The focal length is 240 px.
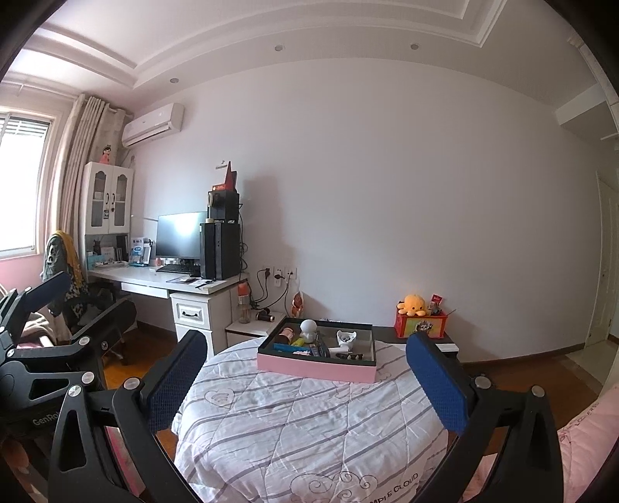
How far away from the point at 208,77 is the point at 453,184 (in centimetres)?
236.0

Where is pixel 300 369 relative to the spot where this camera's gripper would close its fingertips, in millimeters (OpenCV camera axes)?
(-10, 204, 386)

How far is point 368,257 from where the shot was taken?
158.9 cm

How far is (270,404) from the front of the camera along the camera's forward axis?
1.335ft

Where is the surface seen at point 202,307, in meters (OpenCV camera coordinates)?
(-0.583, 0.240, 1.260)

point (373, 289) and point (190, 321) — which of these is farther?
point (373, 289)

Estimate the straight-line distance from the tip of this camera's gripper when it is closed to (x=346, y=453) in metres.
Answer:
0.300

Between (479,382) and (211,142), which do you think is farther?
(211,142)

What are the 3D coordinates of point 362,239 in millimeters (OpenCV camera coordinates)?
(394, -176, 1585)

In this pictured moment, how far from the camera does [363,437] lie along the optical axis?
313 millimetres

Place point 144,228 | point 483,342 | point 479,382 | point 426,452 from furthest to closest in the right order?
1. point 144,228
2. point 483,342
3. point 426,452
4. point 479,382

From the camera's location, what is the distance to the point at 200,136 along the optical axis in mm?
1763

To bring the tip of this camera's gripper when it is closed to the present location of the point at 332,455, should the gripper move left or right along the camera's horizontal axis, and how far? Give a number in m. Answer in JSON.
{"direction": "right", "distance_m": 0.041}

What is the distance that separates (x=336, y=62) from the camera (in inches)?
57.63

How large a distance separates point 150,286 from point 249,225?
846 mm

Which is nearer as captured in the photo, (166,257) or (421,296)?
(421,296)

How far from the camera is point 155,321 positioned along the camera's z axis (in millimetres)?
2082

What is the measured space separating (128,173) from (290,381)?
2.624 metres

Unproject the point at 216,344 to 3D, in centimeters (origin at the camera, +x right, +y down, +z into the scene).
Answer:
(-53.6, 48.4, 133.6)

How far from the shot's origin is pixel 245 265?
1.768 meters

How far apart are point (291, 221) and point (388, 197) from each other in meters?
0.699

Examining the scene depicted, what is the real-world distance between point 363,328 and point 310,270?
98.9cm

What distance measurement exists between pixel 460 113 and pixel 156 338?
3418mm

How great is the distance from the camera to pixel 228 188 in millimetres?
1488

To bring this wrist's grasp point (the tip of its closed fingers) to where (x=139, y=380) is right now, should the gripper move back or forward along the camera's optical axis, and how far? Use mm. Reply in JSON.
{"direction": "back", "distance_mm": 61}

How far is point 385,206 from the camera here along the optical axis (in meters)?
1.533

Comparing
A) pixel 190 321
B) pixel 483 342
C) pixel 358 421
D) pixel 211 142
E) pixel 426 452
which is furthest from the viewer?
pixel 211 142
